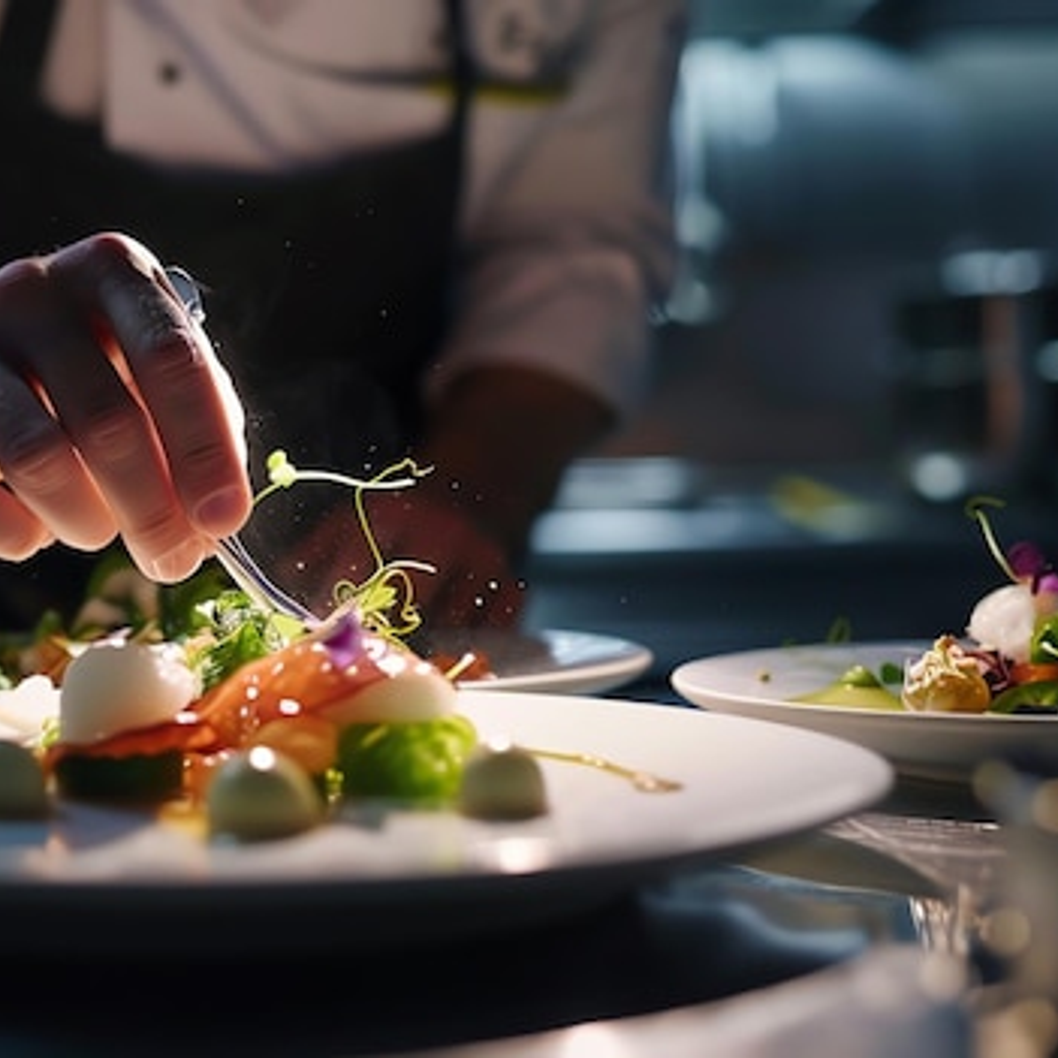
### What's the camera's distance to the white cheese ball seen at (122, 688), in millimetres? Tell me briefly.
Approximately 670mm.

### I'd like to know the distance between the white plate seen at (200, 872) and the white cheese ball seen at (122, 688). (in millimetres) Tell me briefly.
About 138mm.

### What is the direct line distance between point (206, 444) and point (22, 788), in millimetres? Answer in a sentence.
I'd say 132mm.

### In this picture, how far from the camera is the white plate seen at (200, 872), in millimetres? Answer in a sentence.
The white plate seen at (200, 872) sits about 536mm away.

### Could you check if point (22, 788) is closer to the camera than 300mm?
nope

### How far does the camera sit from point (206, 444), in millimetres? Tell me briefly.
730mm, roughly.

